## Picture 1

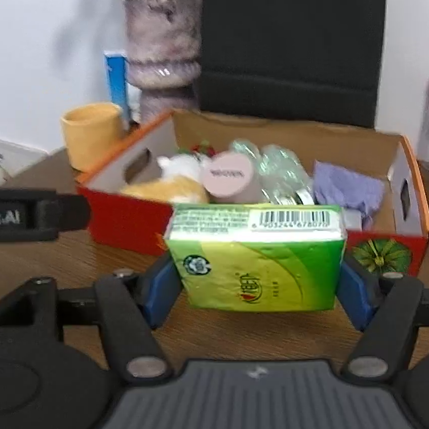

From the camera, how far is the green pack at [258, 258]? 12.2 cm.
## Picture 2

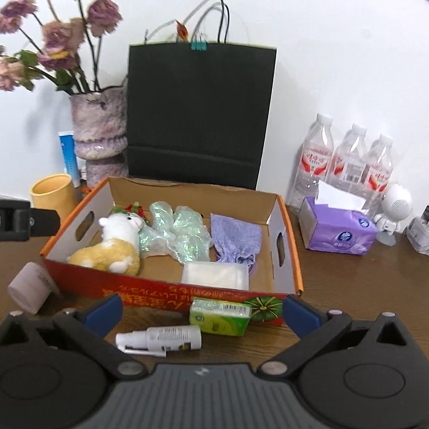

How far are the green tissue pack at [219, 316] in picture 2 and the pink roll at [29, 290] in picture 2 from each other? 24.2 cm.
